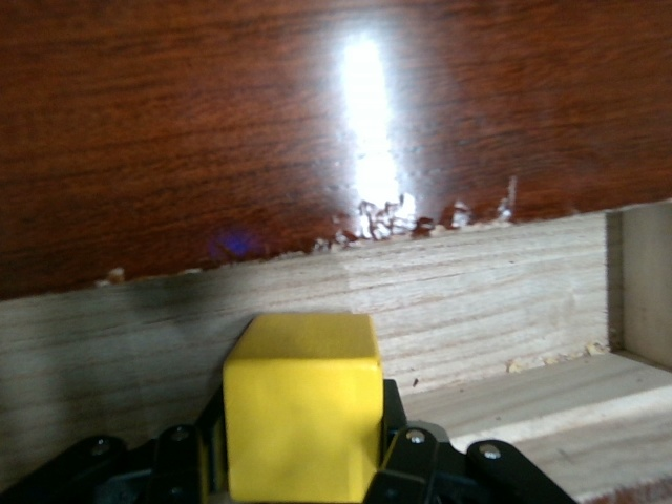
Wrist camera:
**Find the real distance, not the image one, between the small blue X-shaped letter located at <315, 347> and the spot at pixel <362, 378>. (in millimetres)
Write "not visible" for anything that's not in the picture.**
not visible

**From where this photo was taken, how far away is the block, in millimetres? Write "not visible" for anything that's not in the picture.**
127

